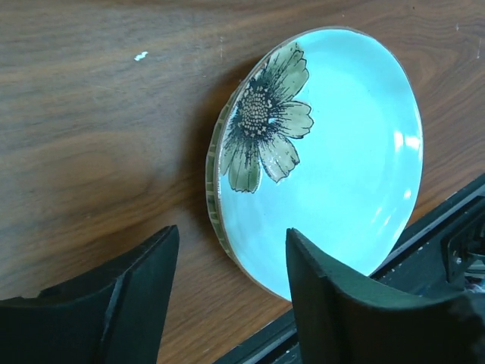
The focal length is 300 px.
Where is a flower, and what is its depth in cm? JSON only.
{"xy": [268, 117], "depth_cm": 19.5}
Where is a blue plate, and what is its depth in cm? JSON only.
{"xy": [315, 153], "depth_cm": 22.7}
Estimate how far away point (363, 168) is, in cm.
25.7
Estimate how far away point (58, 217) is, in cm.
16.3
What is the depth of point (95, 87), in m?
0.16
